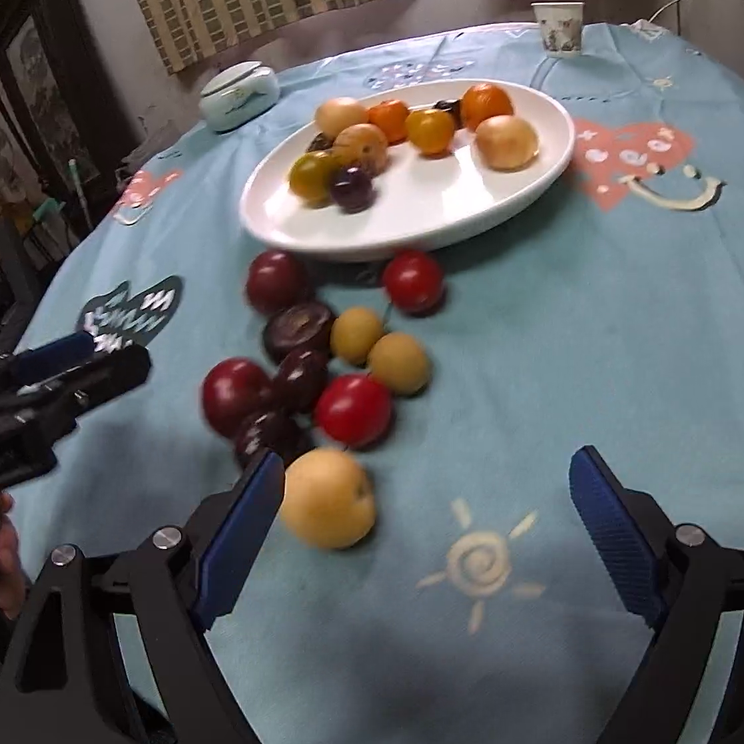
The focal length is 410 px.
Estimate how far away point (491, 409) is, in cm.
17.4
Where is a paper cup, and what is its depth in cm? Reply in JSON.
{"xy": [559, 20], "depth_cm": 39.8}
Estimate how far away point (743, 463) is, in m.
0.13
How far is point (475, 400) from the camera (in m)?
0.18
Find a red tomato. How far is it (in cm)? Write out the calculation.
Position in the image: (355, 408)
Edge pixels: (324, 390), (385, 431)
Span in pixels = sqrt((385 - 324)^2 + (431 - 390)^2) = 73 px
Physical span: about 3.1 cm
Depth = focal length * physical span / span in pixels = 410 * 3.1 / 73 = 17.4 cm
